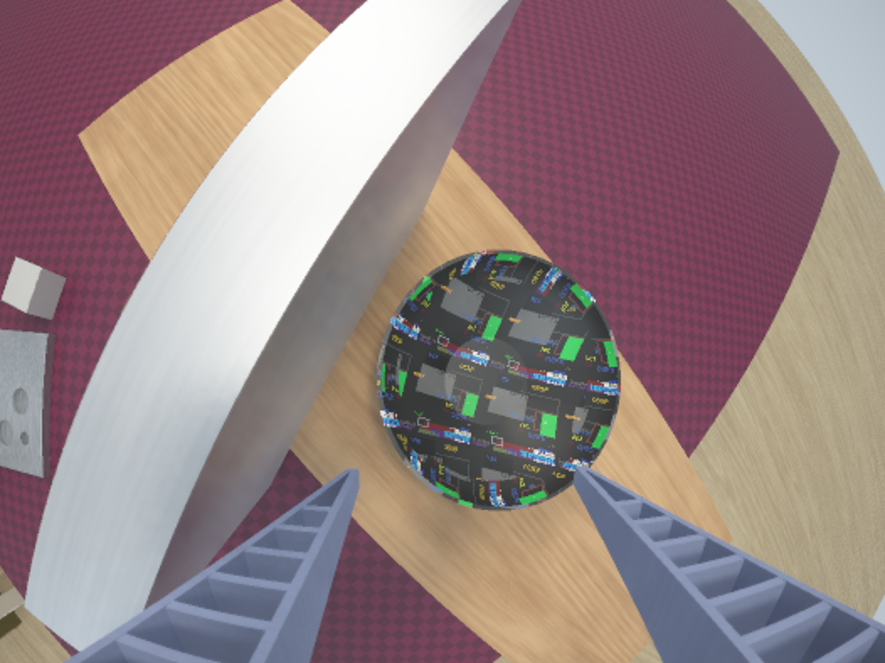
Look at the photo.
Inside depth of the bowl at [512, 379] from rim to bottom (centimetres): 4 centimetres
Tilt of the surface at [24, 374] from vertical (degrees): 90°
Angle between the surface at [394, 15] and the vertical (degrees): 90°
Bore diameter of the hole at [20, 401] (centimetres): 2 centimetres
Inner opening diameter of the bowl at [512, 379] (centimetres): 14 centimetres
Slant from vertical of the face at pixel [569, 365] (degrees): 49°
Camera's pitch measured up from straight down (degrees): 15°
